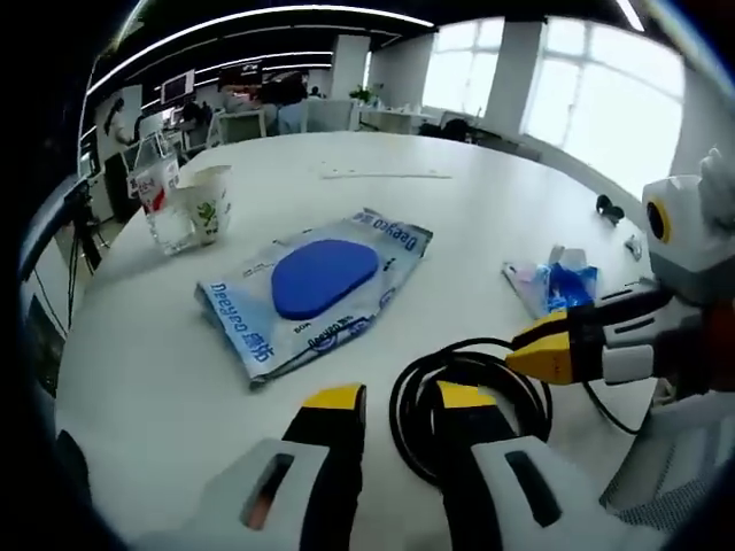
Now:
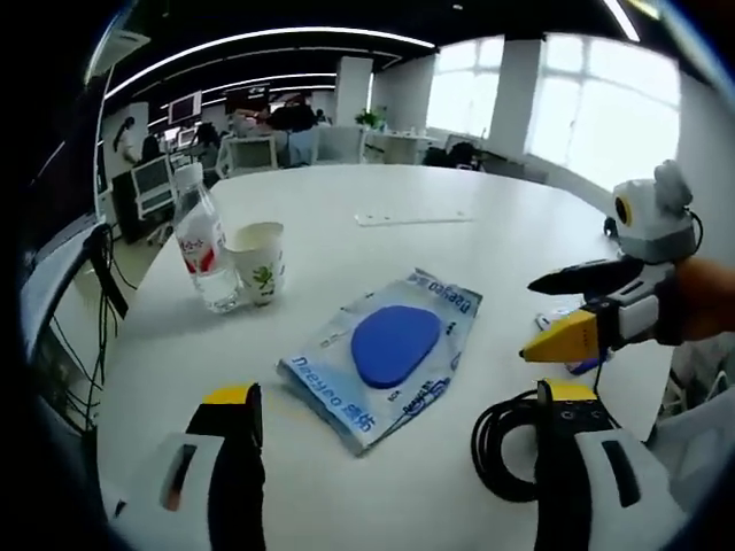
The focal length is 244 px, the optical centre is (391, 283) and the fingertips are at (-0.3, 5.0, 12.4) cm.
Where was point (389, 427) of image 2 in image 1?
[289, 360]
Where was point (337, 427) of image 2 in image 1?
[235, 354]
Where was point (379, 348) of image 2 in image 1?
[301, 279]
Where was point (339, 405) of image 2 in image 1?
[241, 332]
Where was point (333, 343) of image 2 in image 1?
[256, 272]
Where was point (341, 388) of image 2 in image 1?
[251, 316]
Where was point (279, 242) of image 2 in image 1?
[223, 180]
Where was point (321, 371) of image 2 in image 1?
[236, 297]
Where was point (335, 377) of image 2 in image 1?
[249, 304]
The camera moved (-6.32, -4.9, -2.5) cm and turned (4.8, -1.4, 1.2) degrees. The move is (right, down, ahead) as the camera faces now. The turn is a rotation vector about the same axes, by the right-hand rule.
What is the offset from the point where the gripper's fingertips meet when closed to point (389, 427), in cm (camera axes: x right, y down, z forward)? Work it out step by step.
In image 1: (289, 360)
Lens distortion: too large to triangulate
Estimated depth ≈ 17.2 cm
Right of the camera ≈ -0.1 cm
Down from the camera ≈ 11.6 cm
Offset = (right, down, depth) - fingertips = (-0.1, 11.6, 17.2) - (-0.3, 5.0, 12.4) = (0.2, 6.6, 4.8) cm
Between the fingers? no
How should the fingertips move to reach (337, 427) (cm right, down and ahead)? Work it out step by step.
In image 1: (235, 354)
Lens distortion: too large to triangulate
Estimated depth ≈ 16.6 cm
Right of the camera ≈ -4.3 cm
Down from the camera ≈ 11.5 cm
Offset = (right, down, depth) - fingertips = (-4.3, 11.5, 16.6) - (-0.3, 5.0, 12.4) = (-4.0, 6.5, 4.2) cm
Between the fingers? no
